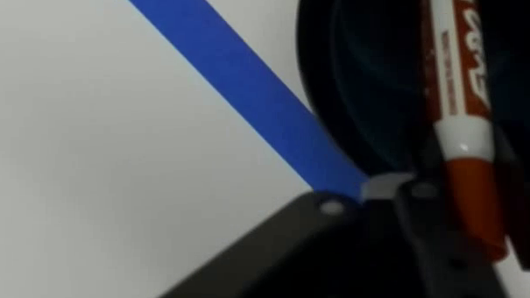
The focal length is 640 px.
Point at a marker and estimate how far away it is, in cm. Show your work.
Location: (453, 30)
Edge pixels: (426, 100), (487, 92)
Apparent span = sqrt((487 - 426)^2 + (100 - 92)^2) = 62 px
True span ≈ 1.6 cm
Distance = focal length * true span / apparent span = 640 * 1.6 / 62 = 16.5 cm
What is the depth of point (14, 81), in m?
0.266
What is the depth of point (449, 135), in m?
0.161
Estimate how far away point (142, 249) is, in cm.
29.2
